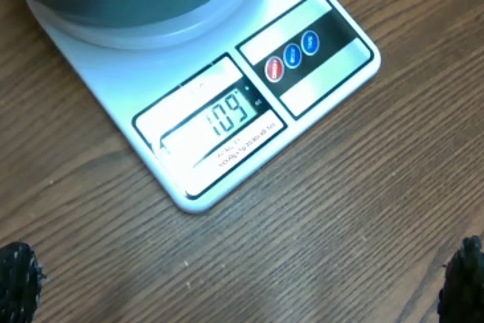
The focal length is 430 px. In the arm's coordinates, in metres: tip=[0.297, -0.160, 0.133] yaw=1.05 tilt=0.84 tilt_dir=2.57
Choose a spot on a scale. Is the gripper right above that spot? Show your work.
Scale: pixel (216, 81)
Going straight down, the gripper lands at: (231, 281)
Error right in the picture: about -0.012 m
Error up in the picture: about 0.105 m
Picture right, in the arm's axes = (cos(yaw), sin(yaw)) = (cos(1.05), sin(1.05)) = (0.498, 0.867)
Picture up, in the arm's axes = (-sin(yaw), cos(yaw)) = (-0.867, 0.498)
Move = error right * picture right + error up * picture up = -0.012 * (0.498, 0.867) + 0.105 * (-0.867, 0.498) = (-0.097, 0.042) m
Goal = tip + move = (0.297, -0.160) + (-0.097, 0.042) = (0.200, -0.118) m
Length of the move = sqrt((-0.097)^2 + 0.042^2) = 0.106 m
Lined up (within 0.02 m)? 0.106 >= 0.02, so no
